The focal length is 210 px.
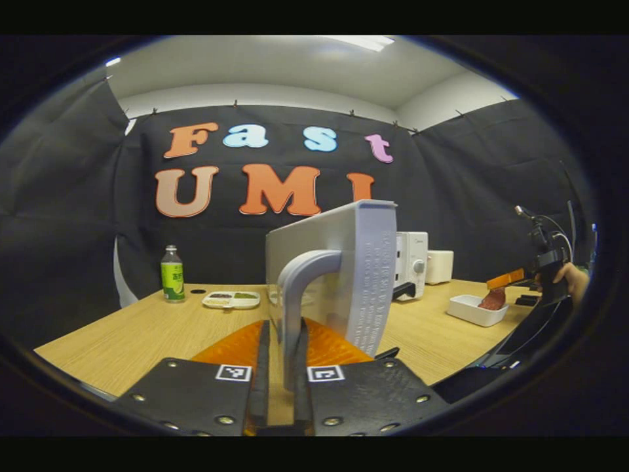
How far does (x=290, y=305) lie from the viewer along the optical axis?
0.116m

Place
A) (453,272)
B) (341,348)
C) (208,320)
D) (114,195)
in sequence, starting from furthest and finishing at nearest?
(453,272) → (114,195) → (208,320) → (341,348)

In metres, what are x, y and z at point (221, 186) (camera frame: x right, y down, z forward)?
(-0.420, -0.265, 0.873)

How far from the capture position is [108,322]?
0.249 m

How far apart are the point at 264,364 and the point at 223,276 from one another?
0.889 metres

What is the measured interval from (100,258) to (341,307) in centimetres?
106.1

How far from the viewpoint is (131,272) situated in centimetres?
71.4

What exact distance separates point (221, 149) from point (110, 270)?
89.3cm

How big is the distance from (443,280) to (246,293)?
75.8cm

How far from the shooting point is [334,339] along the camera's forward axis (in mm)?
107

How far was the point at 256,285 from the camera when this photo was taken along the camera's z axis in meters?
0.843

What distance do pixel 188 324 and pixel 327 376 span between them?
0.438 metres

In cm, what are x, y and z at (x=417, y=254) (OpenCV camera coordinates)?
(29.4, 5.7, 54.0)

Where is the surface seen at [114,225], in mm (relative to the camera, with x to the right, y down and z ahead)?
(-956, -69, 672)

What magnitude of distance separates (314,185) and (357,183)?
0.249 metres

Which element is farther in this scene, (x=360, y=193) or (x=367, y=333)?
(x=360, y=193)

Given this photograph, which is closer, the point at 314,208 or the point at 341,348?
the point at 341,348

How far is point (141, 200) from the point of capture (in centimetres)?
78.4

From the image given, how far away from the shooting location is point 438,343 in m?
0.268

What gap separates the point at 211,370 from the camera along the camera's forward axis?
6.1 centimetres

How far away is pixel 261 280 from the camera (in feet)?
2.993

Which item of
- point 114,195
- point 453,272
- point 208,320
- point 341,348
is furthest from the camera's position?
point 453,272

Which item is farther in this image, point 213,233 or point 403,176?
point 403,176
